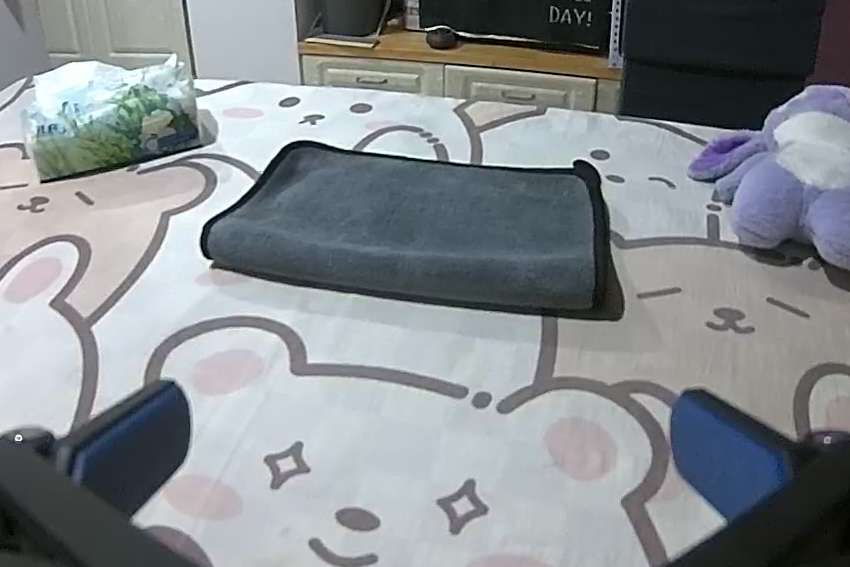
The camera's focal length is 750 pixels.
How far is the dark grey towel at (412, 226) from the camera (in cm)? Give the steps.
Actual span: about 30.4 cm
Edges: (223, 213), (607, 241)
Span in pixels = sqrt((607 - 223)^2 + (241 - 213)^2) = 385 px
Distance = focal length * actual span / span in pixels = 750 * 30.4 / 385 = 59.2 cm
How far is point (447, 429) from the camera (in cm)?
43.0
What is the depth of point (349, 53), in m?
2.420
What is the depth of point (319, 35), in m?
2.483
